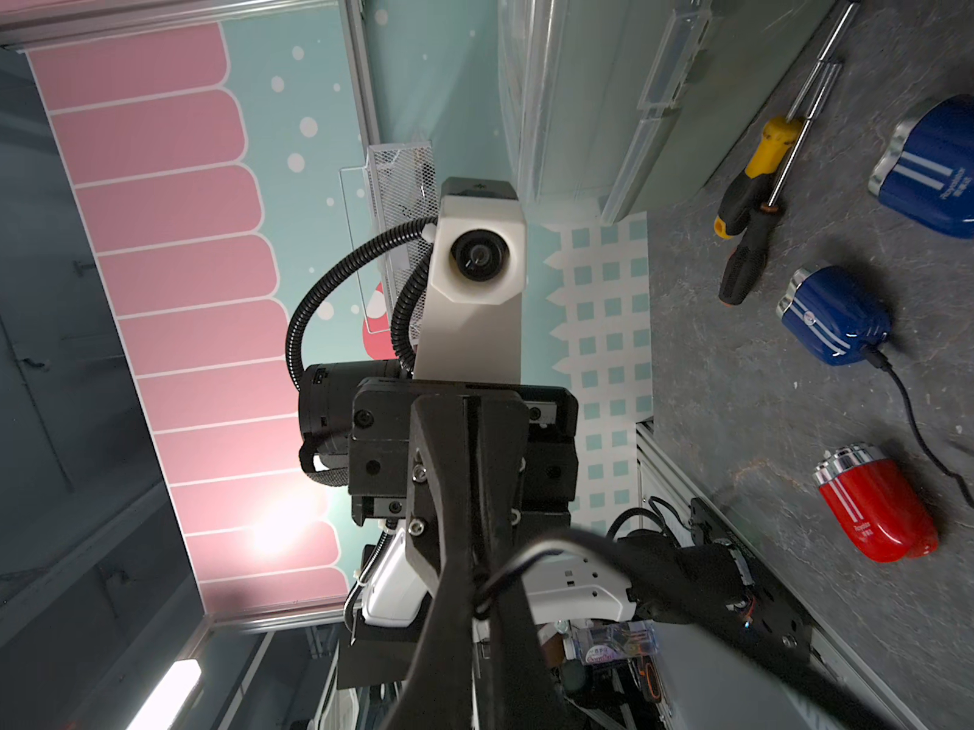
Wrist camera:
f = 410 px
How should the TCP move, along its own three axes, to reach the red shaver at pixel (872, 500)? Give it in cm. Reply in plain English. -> In gripper coordinates, the offset from the fingertips to the red shaver at pixel (872, 500) is 27.2 cm right, 12.3 cm down and 15.0 cm forward.
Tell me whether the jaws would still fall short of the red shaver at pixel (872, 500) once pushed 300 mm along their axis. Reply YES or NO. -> NO
